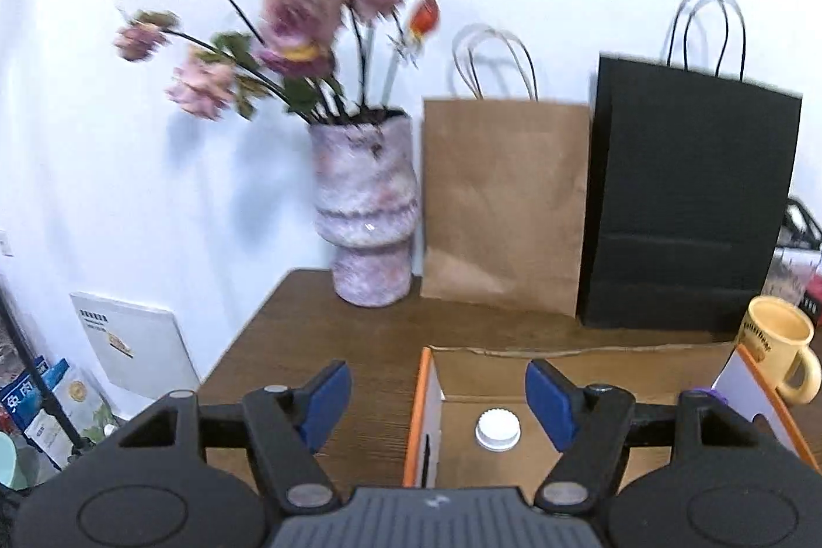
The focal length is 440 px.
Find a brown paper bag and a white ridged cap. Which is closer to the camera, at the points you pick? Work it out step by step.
Brown paper bag: pixel (502, 197), depth ≈ 52.3 cm
White ridged cap: pixel (498, 430), depth ≈ 36.7 cm
Compare the depths: 36.7 < 52.3
Closer: white ridged cap
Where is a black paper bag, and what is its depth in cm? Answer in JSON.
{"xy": [689, 197], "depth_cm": 43.9}
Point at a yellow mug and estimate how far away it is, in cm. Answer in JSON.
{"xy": [782, 341], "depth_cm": 36.3}
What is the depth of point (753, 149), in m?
0.40
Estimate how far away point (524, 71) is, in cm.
50.7
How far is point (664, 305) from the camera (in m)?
0.50
